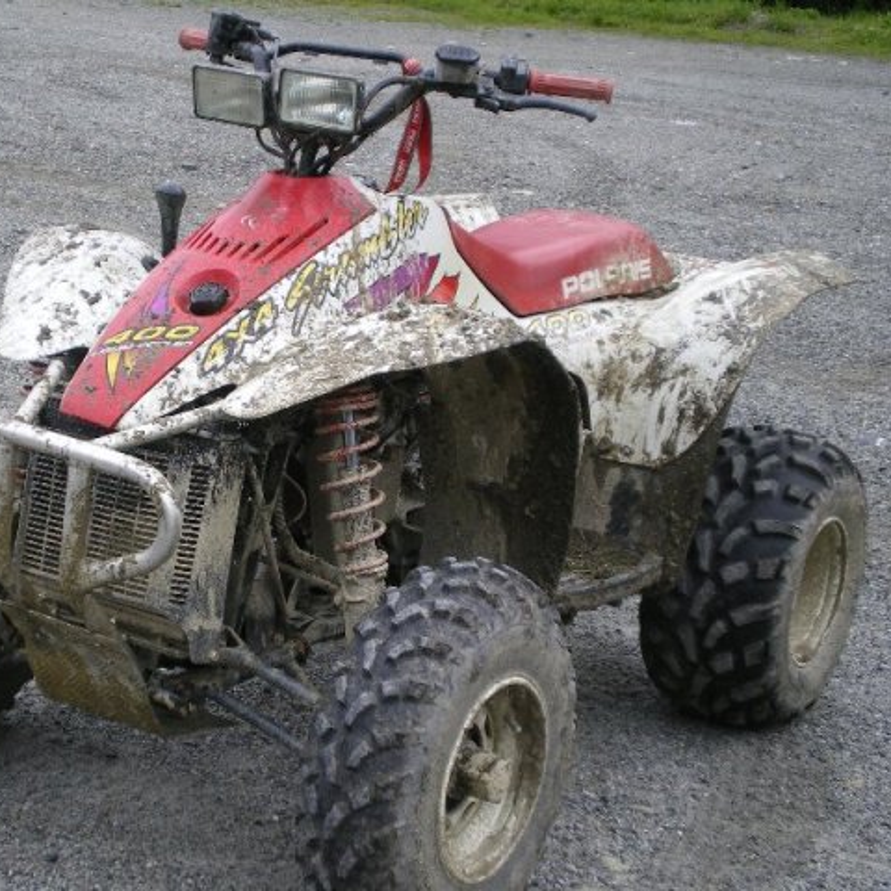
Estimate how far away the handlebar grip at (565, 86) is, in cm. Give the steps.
Opposite edges: (528, 81), (613, 92)
Physical size ≈ 12.7 cm
Apparent size = √((613 - 528)² + (92 - 81)²) = 86 px
Focal length ≈ 2120 px
Depth = focal length · physical size / apparent size = 2120 · 12.7 / 86 = 313.1 cm
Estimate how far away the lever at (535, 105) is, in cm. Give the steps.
Opposite edges: (474, 101), (597, 113)
Physical size ≈ 18.0 cm
Apparent size = √((597 - 474)² + (113 - 101)²) = 124 px
Depth = focal length · physical size / apparent size = 2120 · 18.0 / 124 = 307.7 cm
